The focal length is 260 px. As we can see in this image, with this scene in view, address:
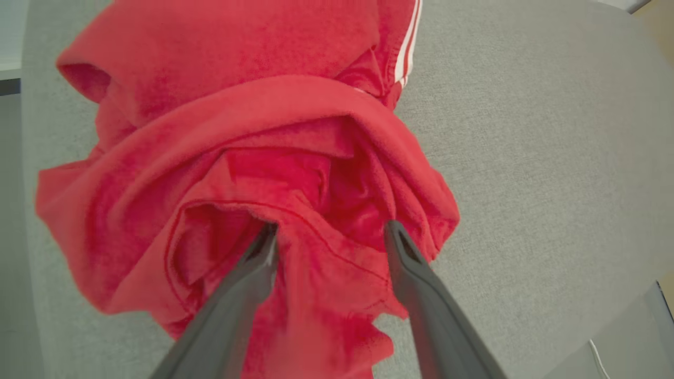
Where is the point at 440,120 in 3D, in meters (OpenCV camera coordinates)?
(0.087, -0.074, 0.208)

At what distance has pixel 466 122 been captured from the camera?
0.214 metres

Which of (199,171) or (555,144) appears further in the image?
(555,144)

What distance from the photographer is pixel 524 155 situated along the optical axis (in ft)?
0.718

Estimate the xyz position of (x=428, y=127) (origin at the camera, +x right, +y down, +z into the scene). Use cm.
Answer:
(7.5, -6.7, 20.4)

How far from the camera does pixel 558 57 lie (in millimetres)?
264

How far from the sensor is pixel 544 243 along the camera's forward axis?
201 millimetres

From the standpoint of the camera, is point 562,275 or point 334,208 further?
point 562,275

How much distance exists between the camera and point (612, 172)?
23.9 cm

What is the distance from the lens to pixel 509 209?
20.1 centimetres

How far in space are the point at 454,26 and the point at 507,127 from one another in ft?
0.366

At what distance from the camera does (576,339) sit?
18.9 cm

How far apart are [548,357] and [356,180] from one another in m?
0.201

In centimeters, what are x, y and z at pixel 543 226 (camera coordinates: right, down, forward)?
(17.1, 1.2, 20.5)

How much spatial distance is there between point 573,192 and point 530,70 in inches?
5.09

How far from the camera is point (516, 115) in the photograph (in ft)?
0.749

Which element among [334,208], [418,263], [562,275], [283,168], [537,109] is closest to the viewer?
[418,263]

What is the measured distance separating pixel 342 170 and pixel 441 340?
8.4 cm

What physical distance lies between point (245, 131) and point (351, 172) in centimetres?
5.2

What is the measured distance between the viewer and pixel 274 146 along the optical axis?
0.331 ft

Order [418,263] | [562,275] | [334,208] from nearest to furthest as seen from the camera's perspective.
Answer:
[418,263]
[334,208]
[562,275]

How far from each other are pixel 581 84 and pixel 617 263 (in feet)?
0.628

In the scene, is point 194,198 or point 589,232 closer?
point 194,198
